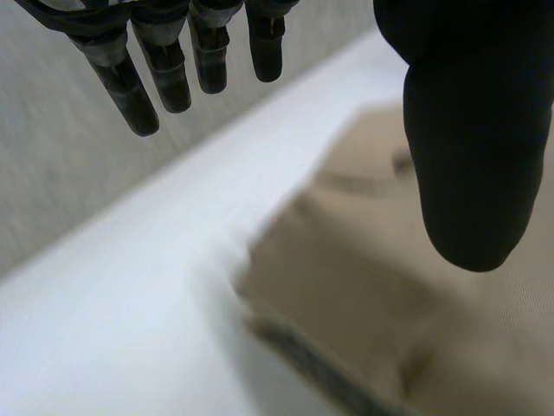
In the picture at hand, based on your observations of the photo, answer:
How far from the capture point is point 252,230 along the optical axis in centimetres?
33.3

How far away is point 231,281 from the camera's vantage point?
28.5 cm

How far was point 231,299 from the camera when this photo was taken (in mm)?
268

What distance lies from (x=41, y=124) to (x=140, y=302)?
1.313ft

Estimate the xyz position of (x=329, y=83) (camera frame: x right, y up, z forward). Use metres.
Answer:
(0.093, 0.231, 0.615)

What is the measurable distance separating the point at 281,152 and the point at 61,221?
1.362 feet

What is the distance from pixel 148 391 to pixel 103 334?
0.093 metres

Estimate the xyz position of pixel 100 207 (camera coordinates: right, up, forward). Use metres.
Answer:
(-0.321, 0.006, 0.612)

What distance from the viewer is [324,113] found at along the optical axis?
1.630 ft

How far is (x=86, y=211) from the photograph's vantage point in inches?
23.70

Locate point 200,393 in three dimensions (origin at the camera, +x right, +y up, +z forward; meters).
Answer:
(-0.049, -0.115, 0.213)

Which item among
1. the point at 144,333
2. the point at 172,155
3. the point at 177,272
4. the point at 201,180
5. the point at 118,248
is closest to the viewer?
the point at 144,333

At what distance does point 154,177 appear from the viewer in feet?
2.088

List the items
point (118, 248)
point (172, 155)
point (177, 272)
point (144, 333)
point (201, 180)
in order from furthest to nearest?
point (172, 155)
point (201, 180)
point (118, 248)
point (177, 272)
point (144, 333)

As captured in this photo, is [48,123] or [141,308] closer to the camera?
[141,308]

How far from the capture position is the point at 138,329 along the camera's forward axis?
0.284m

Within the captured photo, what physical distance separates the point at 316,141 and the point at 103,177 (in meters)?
0.397

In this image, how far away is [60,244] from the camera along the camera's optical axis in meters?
0.583

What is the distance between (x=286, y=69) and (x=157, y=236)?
48.2cm

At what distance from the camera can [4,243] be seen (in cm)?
55.4

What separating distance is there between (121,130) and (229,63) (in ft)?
0.785

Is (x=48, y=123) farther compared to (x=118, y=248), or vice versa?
(x=48, y=123)
